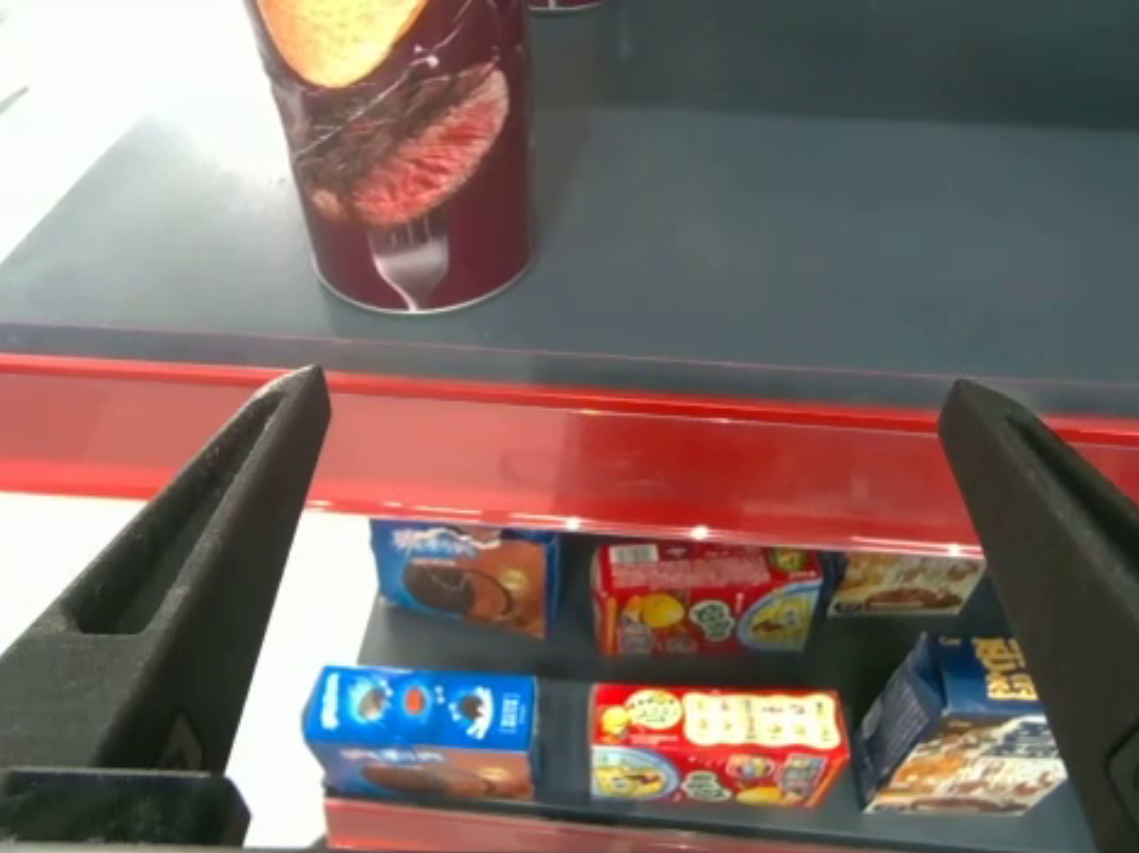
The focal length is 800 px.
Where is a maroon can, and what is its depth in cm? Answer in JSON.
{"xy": [394, 71], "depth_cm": 17.9}
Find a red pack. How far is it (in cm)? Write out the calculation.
Location: (693, 742)
Edge pixels: (592, 742), (849, 750)
Size in pixels = sqrt((849 - 592)^2 + (750 - 742)^2) = 257 px
Real size ≈ 15.7 cm
Depth = focal length * real size / size in pixels = 800 * 15.7 / 257 = 48.9 cm
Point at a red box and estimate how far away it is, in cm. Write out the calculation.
Location: (686, 596)
Edge pixels: (593, 597), (817, 597)
Size in pixels = 817 - 593 = 224 px
Real size ≈ 15.9 cm
Depth = focal length * real size / size in pixels = 800 * 15.9 / 224 = 56.8 cm
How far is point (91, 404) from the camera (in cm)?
22.4
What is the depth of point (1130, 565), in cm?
9.0
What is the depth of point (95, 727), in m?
0.07
